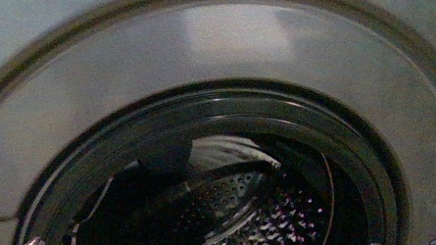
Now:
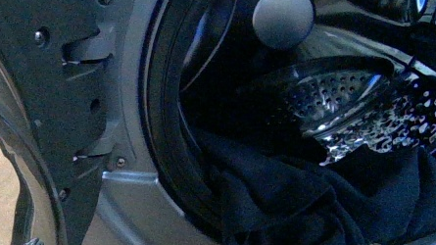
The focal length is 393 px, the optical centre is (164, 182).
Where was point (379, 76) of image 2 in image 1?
[262, 174]
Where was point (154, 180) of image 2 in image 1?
out of view
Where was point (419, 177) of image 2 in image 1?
out of view
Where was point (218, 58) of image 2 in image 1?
[114, 186]
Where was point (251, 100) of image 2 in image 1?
[153, 216]
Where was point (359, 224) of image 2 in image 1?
out of view
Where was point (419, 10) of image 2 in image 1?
hidden
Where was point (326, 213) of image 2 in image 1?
out of view
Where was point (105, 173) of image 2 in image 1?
out of view
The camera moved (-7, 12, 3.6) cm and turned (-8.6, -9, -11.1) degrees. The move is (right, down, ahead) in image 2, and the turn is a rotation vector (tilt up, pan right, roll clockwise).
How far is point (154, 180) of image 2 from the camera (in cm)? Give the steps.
In image 1: out of view, so can't triangulate
Depth by eye ~ 39.7 cm
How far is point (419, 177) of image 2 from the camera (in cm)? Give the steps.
In image 1: out of view, so can't triangulate
Depth by eye ~ 37.1 cm
